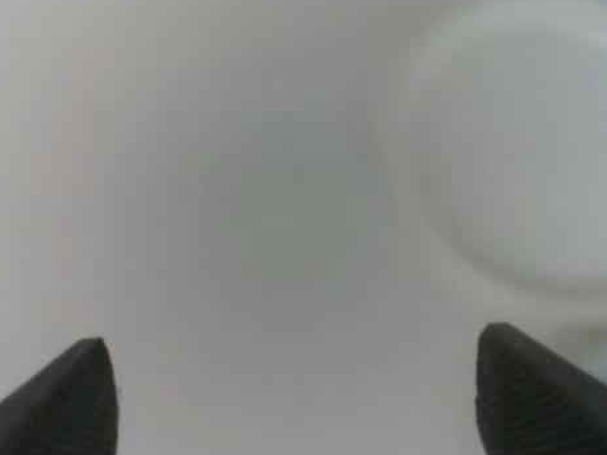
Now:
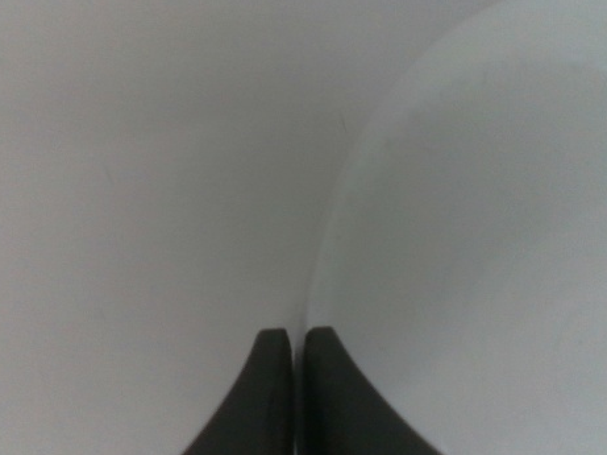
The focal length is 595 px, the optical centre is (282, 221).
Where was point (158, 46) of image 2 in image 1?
[396, 119]
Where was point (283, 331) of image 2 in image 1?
on the gripper
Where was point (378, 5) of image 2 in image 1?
[586, 88]
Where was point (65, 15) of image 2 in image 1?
[324, 92]
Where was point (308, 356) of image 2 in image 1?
on the gripper
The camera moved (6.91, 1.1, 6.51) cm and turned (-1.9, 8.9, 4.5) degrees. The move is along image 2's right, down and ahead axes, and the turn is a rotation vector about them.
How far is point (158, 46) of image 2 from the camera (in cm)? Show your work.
Same point in image 1: (396, 119)
Lens distortion: small
With the camera's turn undone = (396, 119) rotated by (1.9, -8.9, -4.5) degrees = (294, 95)
Parallax in x = 294 − 158 = 136 px
Pixels from centre = 294 − 282 = 12 px
Depth = (focal length × move right − pixels from centre × move ahead) / parallax = (595 × 6.91 − 12 × 6.51) / 136 = (4111.45 − 78.12) / 136 = 4033.33 / 136 = 29.7 cm
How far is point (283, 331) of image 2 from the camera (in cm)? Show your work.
Same point in image 1: it moves with the camera, so can't triangulate
Estimated depth ≈ 11.3 cm
